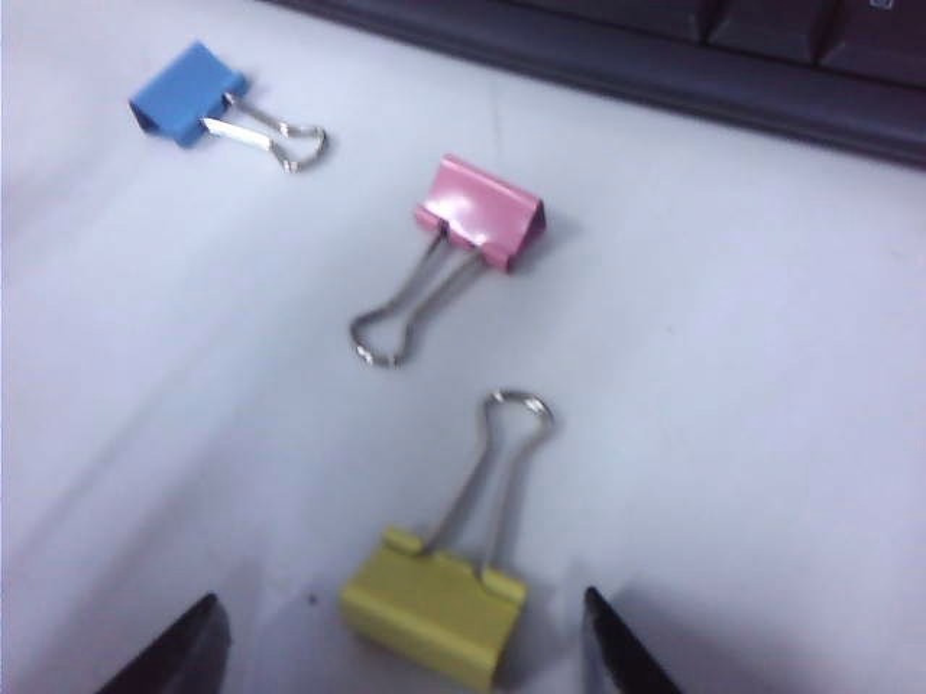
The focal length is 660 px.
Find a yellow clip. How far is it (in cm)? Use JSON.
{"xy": [415, 599], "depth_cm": 10.2}
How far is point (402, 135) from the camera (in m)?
0.165
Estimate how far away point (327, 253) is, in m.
0.148
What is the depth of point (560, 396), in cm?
12.6
